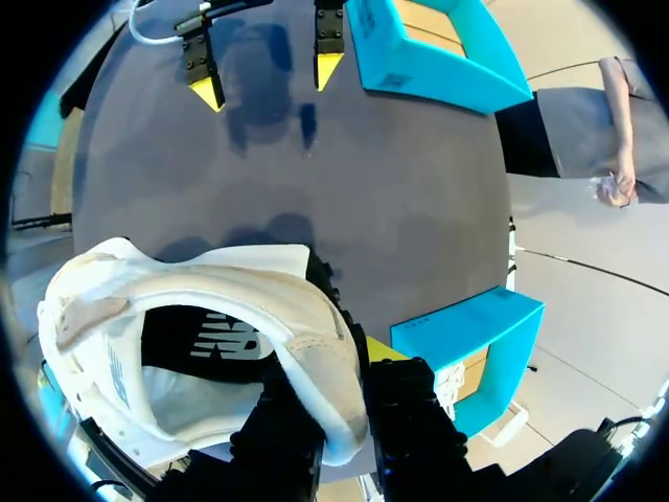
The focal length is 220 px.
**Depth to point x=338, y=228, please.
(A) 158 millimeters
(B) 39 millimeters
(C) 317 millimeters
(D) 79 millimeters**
(C)

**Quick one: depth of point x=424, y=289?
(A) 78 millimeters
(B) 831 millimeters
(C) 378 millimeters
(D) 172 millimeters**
(C)

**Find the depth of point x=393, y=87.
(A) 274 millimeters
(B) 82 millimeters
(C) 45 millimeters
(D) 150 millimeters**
(A)

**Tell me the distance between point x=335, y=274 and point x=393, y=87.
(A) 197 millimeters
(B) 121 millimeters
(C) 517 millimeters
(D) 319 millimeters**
(D)

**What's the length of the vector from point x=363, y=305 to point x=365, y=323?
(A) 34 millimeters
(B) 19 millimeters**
(A)

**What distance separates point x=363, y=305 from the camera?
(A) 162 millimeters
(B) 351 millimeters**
(B)

